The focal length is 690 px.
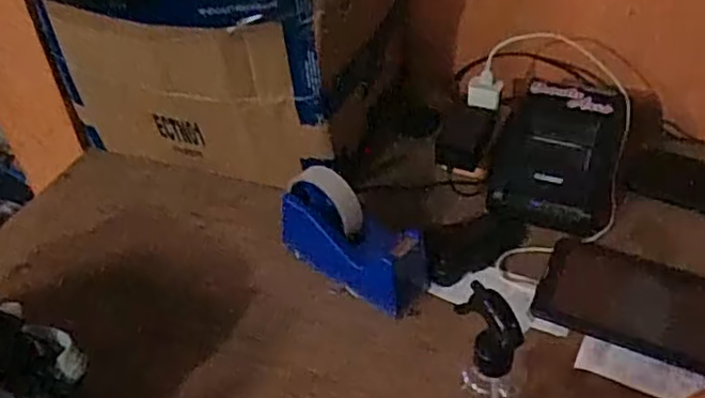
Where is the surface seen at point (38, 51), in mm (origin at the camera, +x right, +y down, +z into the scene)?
(-382, -179, 836)

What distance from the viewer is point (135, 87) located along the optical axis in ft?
2.532

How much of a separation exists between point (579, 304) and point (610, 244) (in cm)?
8.8

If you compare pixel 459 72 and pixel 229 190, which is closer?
pixel 229 190

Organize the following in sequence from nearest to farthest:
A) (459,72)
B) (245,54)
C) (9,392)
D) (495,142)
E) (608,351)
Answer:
(9,392) → (608,351) → (245,54) → (495,142) → (459,72)

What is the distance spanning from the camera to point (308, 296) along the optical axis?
69.7cm

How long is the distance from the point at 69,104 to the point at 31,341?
1.449 ft

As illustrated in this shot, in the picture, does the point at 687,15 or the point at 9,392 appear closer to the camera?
the point at 9,392

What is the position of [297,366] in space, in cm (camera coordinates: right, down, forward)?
(-5.2, 15.7, 64.5)

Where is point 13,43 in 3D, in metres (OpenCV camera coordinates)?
(-0.414, -0.190, 0.840)

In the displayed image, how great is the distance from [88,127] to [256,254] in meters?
0.329

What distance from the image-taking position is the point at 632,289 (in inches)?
26.86

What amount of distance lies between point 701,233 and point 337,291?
1.268ft

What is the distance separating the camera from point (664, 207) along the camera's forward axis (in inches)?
29.67

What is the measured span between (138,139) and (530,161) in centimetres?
47.7

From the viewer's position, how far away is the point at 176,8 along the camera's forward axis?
0.665 meters

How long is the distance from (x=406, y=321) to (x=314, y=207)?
144 mm

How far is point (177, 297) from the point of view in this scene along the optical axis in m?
0.719

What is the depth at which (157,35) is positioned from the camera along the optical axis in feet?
2.249

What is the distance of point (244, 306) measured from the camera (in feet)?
2.355

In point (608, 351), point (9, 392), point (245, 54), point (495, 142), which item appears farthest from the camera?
point (495, 142)

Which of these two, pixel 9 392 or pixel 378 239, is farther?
pixel 378 239

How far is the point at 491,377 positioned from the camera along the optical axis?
1.540ft
